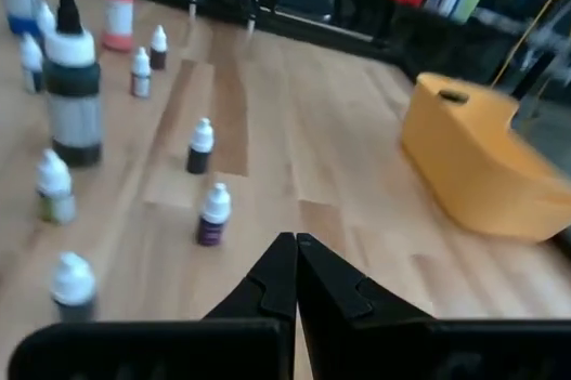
up/down move to align with the small white-capped bottle at (75, 289) (tool frame) (cm): 4.4 down
sensor-to-tiny white-capped bottle at (57, 200) distance (cm): 21.0
gripper tip distance to the yellow bin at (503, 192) (cm): 26.0
the tiny white-capped bottle at (57, 200) lateral position vs fingertips (cm): 13.6 left
side shift to align with the small white-capped bottle at (75, 289) (cm): 9.7 left
